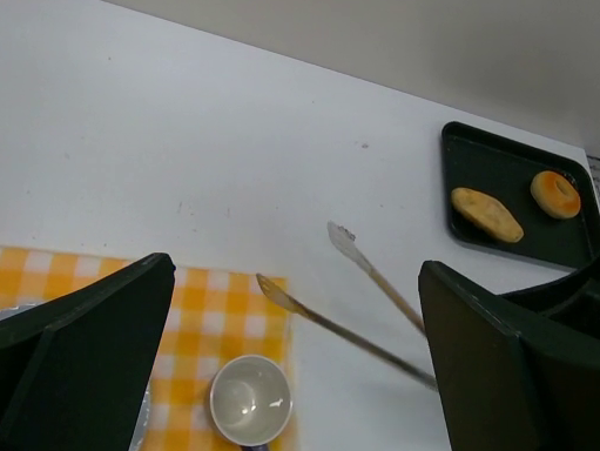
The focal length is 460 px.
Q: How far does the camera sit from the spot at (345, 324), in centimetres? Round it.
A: Around 61 centimetres
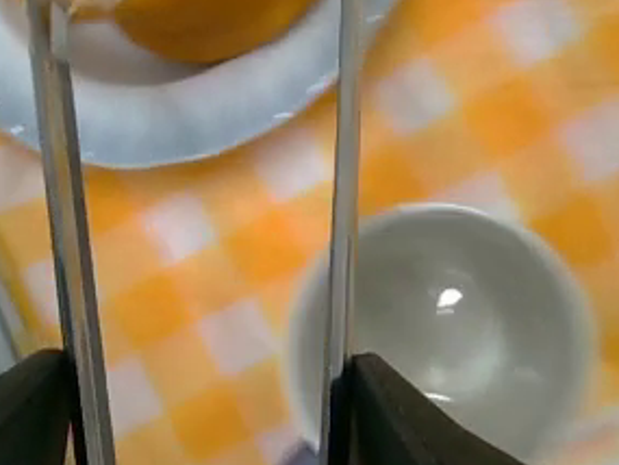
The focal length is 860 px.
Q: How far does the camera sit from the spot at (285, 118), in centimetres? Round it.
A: Around 30 centimetres
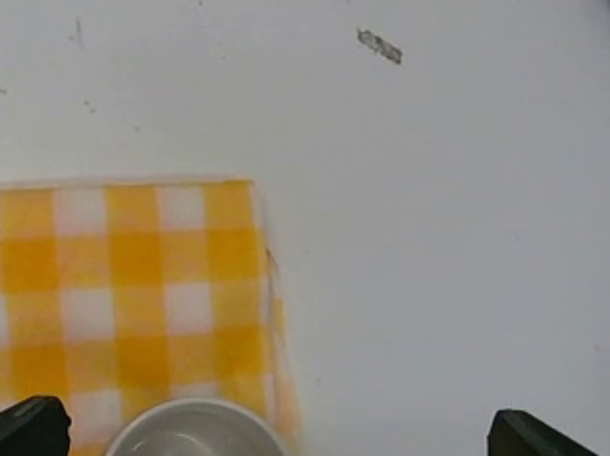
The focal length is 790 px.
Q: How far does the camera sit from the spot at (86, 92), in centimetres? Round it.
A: Around 42 centimetres
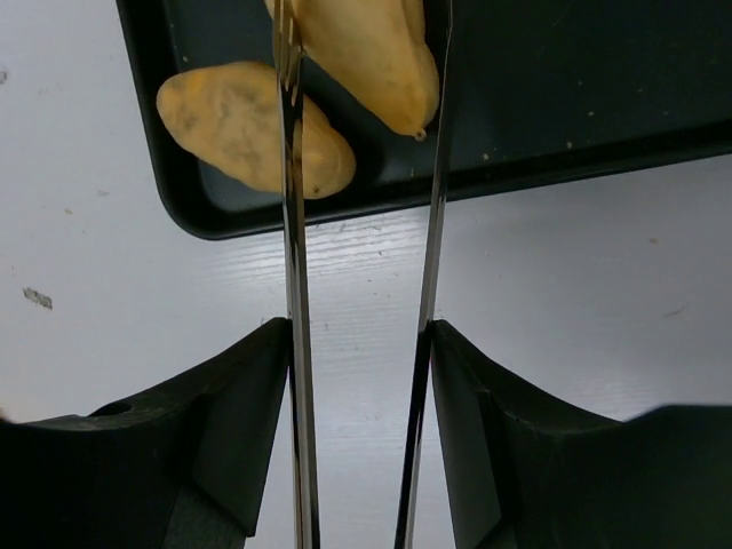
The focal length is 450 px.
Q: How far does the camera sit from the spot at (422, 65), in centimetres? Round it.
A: Around 21 centimetres
